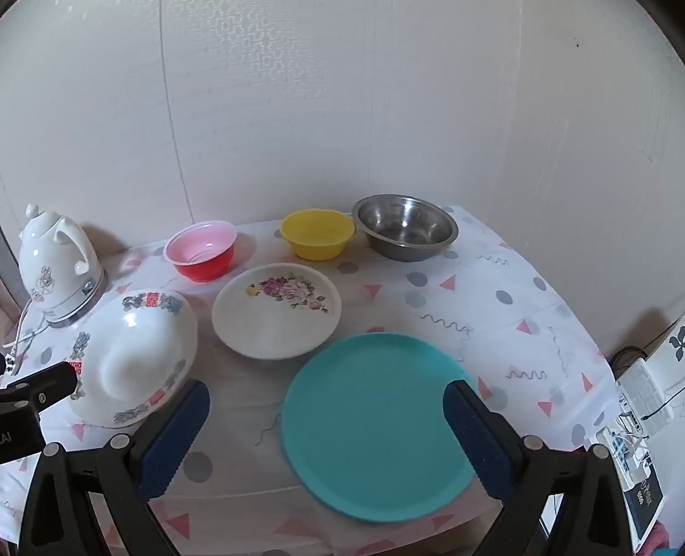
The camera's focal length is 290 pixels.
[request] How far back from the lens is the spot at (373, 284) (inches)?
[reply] Roughly 15.6 in from the viewpoint.
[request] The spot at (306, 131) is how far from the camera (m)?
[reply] The depth is 0.496 m.
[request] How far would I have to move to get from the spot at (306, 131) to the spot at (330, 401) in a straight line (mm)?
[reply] Best guess: 469 mm.
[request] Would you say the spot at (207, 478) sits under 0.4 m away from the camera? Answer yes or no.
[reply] yes
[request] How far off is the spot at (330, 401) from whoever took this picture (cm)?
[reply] It's roughly 26.1 cm from the lens.
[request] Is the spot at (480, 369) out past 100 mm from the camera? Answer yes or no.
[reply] yes
